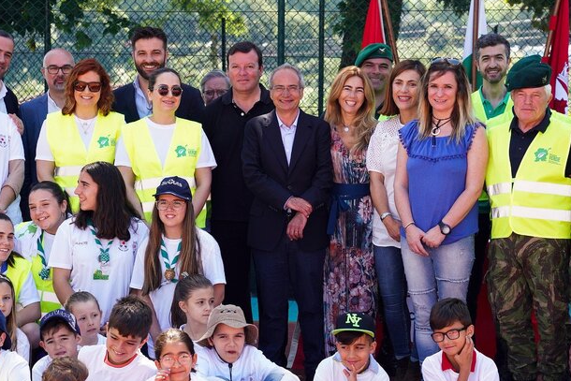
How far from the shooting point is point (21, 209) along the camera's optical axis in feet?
25.8

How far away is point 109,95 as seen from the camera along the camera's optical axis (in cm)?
709

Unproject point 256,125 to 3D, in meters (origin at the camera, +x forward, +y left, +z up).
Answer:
(7.03, 0.18, 0.41)

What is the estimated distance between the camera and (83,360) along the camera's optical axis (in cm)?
582

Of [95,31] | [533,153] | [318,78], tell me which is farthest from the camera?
[95,31]

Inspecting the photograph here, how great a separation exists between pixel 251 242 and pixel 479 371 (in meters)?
1.90

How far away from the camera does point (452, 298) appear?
6.03 metres

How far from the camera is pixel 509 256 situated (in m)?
6.44

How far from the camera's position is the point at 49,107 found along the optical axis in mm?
7598

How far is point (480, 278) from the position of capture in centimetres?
717

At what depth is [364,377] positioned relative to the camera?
5879 mm

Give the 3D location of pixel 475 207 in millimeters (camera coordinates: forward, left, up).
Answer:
(6648, -1139, -102)

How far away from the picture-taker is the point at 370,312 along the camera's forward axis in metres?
6.96

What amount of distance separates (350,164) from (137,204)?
54.1 inches

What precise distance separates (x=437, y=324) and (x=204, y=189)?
6.47 ft

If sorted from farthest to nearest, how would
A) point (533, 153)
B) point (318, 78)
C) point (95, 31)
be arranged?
point (95, 31)
point (318, 78)
point (533, 153)

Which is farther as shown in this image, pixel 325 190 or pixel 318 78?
pixel 318 78

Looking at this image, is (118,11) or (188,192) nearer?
(188,192)

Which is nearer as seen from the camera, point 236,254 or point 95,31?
point 236,254

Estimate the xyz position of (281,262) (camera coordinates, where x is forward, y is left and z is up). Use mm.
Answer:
(6984, 27, -458)

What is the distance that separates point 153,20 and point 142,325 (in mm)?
5395

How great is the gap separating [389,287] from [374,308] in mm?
178

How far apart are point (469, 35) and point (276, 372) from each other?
4.01 metres
